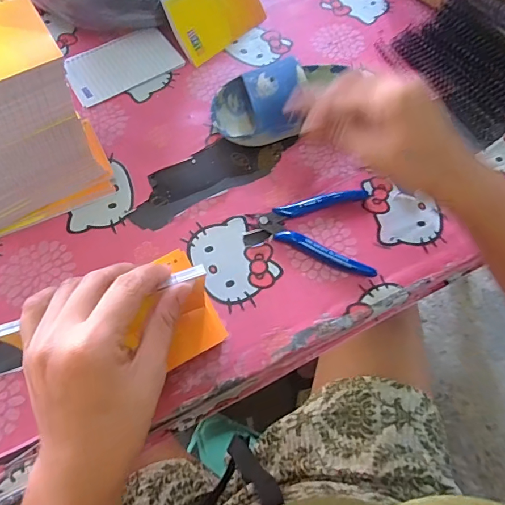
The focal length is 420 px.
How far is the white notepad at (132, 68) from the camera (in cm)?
50.5
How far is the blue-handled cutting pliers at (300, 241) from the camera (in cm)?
40.0
